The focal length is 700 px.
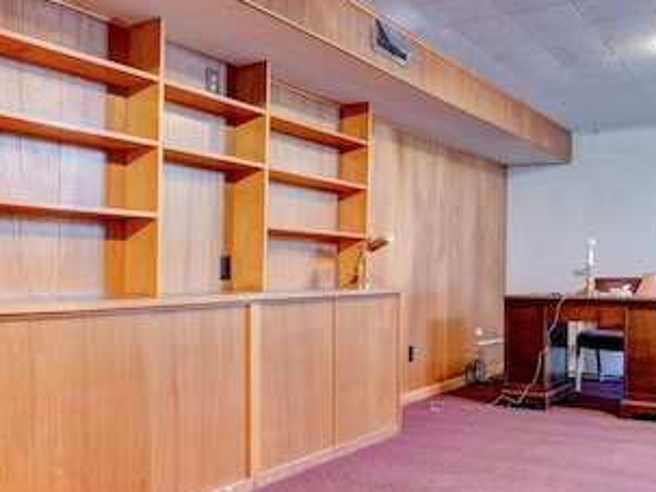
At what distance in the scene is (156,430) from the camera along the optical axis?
2.73 m

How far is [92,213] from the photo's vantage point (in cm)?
285

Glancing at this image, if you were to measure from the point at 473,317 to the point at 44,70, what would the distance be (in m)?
4.31

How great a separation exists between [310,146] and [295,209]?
41 cm

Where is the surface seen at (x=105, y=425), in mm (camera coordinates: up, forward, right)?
(-642, 2532, -787)

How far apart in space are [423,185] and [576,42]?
1810mm

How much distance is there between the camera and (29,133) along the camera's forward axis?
287 centimetres

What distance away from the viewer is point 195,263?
361cm

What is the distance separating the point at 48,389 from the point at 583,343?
430 centimetres

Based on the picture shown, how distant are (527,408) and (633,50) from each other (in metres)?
2.46

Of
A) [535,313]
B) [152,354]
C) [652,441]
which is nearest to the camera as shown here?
[152,354]

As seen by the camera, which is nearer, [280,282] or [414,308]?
[280,282]

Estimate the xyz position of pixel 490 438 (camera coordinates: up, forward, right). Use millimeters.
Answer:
(-1129, 4010, 953)

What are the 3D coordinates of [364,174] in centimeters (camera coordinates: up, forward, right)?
(46, 457, 25)

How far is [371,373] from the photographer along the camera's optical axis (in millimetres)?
3974

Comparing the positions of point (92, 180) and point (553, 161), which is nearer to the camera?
point (92, 180)

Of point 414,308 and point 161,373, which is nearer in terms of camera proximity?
point 161,373

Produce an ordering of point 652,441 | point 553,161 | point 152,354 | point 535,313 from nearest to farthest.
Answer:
point 152,354 → point 652,441 → point 535,313 → point 553,161

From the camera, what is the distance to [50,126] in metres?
2.75

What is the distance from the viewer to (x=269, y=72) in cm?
386

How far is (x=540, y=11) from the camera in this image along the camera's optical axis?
11.9 feet

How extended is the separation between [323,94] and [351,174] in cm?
56

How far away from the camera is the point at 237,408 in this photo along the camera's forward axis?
10.2ft
